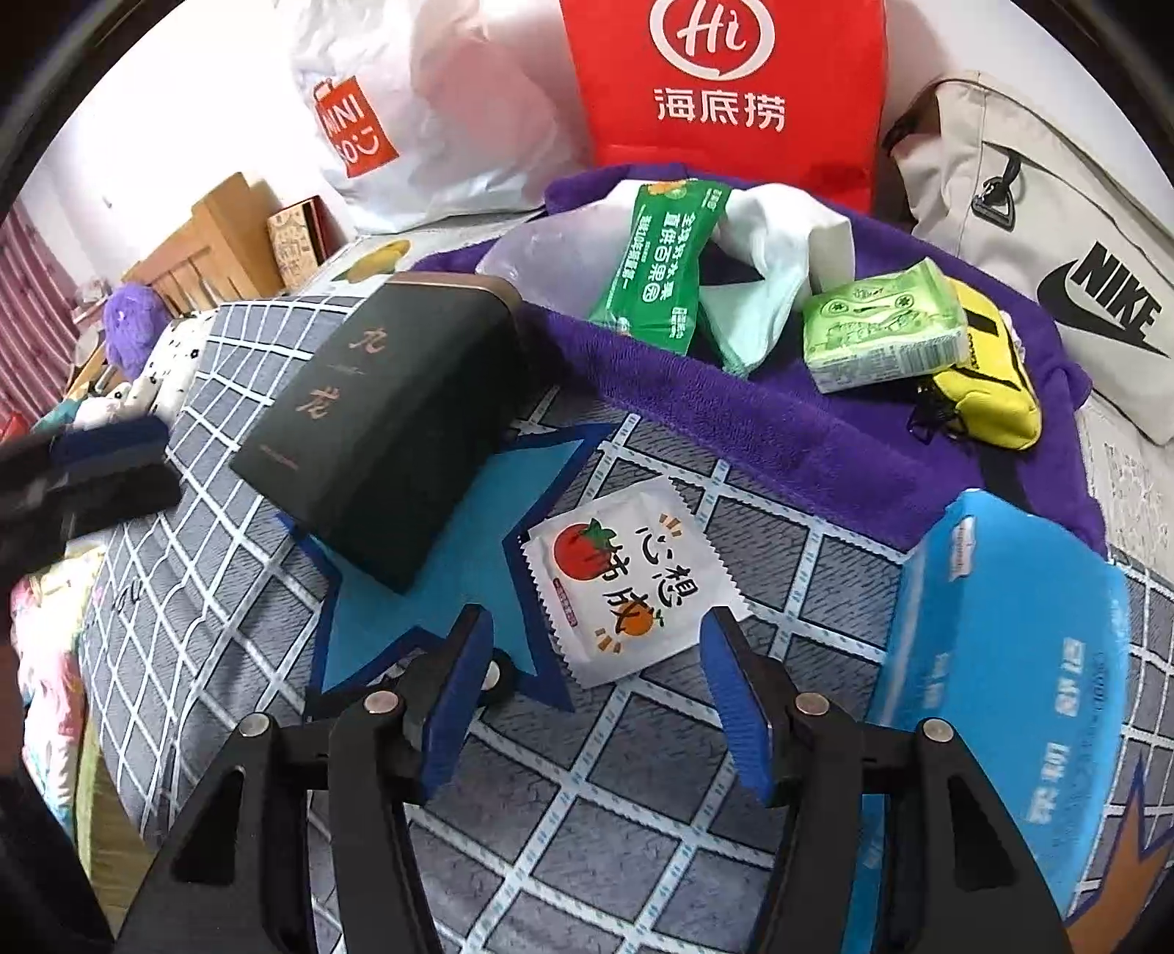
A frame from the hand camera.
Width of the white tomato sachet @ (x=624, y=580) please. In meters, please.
0.062 m
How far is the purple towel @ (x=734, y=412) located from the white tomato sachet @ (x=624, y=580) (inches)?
2.8 in
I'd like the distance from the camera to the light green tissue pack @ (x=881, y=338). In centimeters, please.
14.6 cm
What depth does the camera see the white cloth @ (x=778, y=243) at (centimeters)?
16.0 cm
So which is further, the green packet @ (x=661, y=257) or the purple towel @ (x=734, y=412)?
the green packet
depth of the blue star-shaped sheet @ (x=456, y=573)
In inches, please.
6.6 in
